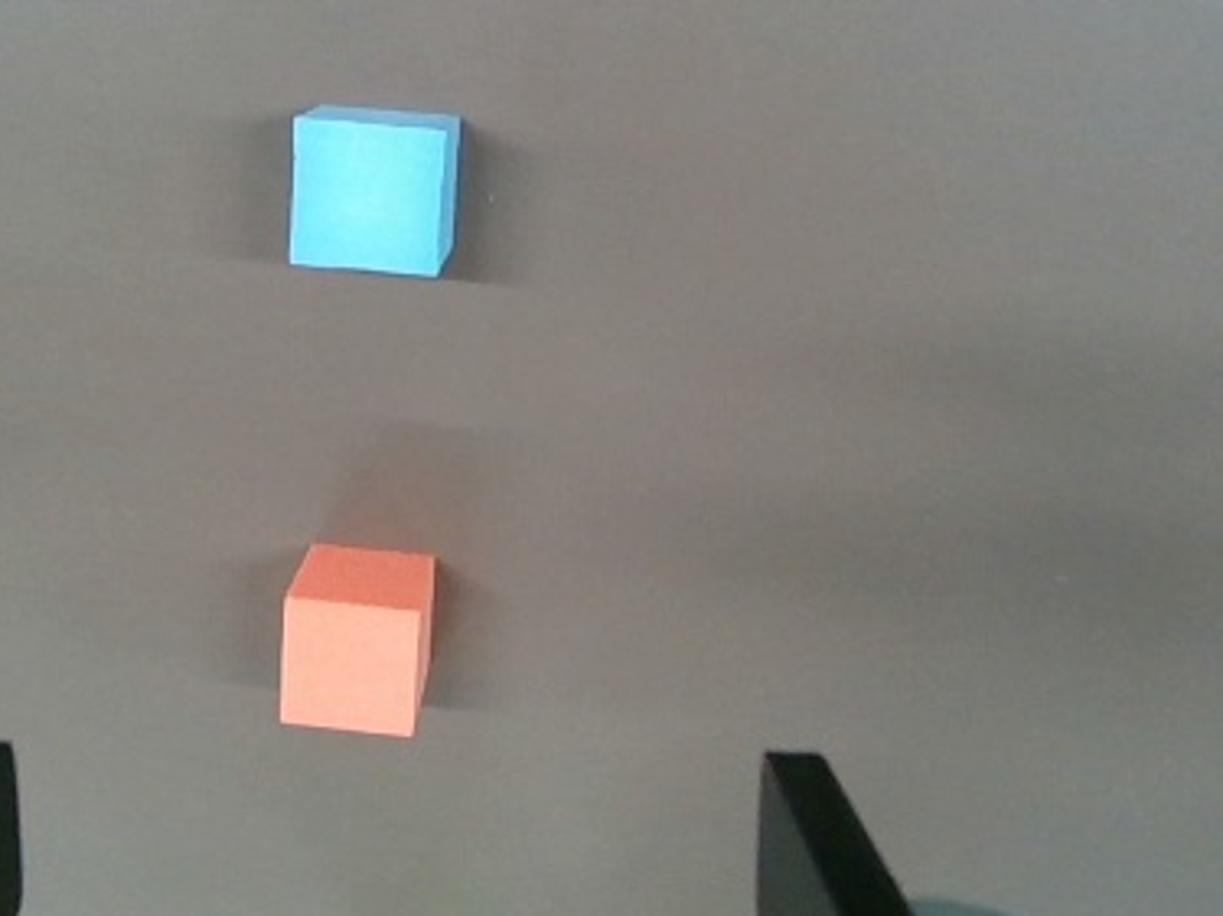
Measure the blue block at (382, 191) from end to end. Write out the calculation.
Physical size ≈ 6.3 cm
Edge pixels: (294, 185), (453, 196)
Size in the image = √((453 - 294)² + (196 - 185)²) = 159 px
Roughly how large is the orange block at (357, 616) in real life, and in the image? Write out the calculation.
Physical size ≈ 8.1 cm
Edge pixels: (348, 727), (364, 549)
Size in the image = √((364 - 348)² + (727 - 549)²) = 179 px
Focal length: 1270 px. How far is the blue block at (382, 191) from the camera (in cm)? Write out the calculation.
Distance from the camera = focal length × physical size / size in the image = 1270 × 6.3 / 159 = 50.3 cm
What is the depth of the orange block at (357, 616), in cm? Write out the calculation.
Distance from the camera = focal length × physical size / size in the image = 1270 × 8.1 / 179 = 57.5 cm
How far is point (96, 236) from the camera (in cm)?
57.7
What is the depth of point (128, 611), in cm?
62.6
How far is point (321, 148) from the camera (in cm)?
49.8
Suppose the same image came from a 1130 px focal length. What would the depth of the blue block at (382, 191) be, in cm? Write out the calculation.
Distance from the camera = focal length × physical size / size in the image = 1130 × 6.3 / 159 = 44.8 cm
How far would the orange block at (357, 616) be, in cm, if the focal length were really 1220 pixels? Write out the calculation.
Distance from the camera = focal length × physical size / size in the image = 1220 × 8.1 / 179 = 55.2 cm
